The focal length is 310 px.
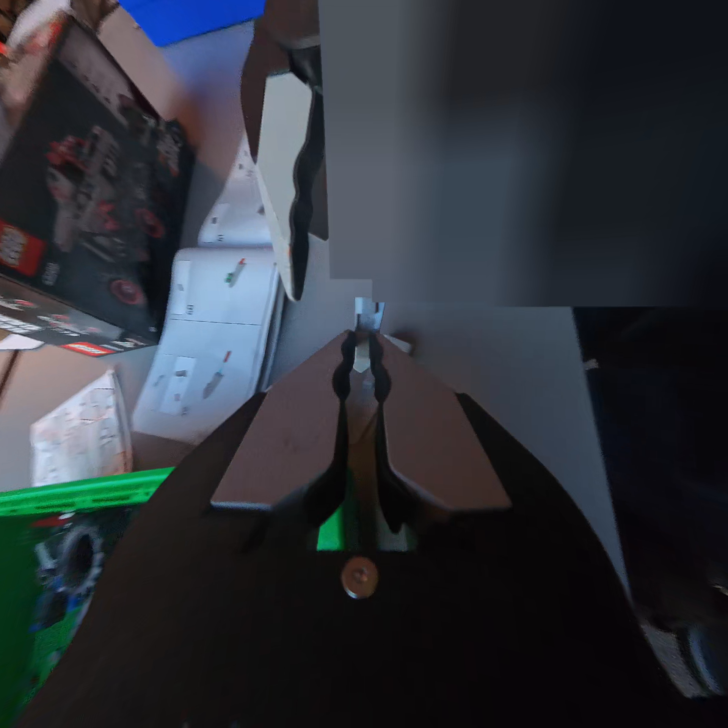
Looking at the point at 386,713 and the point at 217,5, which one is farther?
the point at 217,5

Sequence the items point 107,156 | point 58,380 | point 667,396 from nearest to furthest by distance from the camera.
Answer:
1. point 667,396
2. point 107,156
3. point 58,380

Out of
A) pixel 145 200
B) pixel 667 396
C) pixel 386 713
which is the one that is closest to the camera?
pixel 386 713

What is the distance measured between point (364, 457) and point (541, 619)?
0.179m

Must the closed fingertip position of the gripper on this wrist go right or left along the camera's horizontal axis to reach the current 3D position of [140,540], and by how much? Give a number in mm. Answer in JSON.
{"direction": "left", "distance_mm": 42}

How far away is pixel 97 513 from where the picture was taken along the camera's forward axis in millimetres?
230

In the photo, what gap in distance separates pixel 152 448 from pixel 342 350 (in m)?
0.251

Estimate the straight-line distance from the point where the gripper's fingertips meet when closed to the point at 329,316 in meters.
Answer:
0.118

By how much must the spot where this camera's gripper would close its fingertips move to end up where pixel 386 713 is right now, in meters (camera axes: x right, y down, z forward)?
(0.003, 0.058, -0.115)

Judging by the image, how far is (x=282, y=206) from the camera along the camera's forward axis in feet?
0.437

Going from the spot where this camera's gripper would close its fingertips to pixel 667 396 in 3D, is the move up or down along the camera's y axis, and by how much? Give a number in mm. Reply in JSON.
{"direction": "down", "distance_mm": 38}

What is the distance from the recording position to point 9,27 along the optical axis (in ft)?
8.692

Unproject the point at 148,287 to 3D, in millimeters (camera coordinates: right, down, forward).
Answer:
(-213, -76, 302)

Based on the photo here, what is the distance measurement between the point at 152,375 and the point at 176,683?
316mm

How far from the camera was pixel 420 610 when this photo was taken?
4.6cm

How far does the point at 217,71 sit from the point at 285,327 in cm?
45.5

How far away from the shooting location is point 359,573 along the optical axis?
0.052 m

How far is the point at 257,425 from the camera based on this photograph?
0.083 metres

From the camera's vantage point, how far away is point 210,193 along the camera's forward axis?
0.363 meters

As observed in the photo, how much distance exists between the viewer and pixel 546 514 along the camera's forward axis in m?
0.063

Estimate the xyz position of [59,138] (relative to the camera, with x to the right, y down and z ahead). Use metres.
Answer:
(-0.243, -0.180, 0.243)

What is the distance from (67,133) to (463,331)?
35.7 centimetres

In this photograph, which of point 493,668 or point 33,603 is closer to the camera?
point 493,668

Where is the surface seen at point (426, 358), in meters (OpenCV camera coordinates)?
(0.047, -0.004, 0.229)

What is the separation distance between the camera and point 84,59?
0.894 ft

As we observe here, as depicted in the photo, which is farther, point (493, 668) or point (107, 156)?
point (107, 156)

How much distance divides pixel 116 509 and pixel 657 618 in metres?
0.502
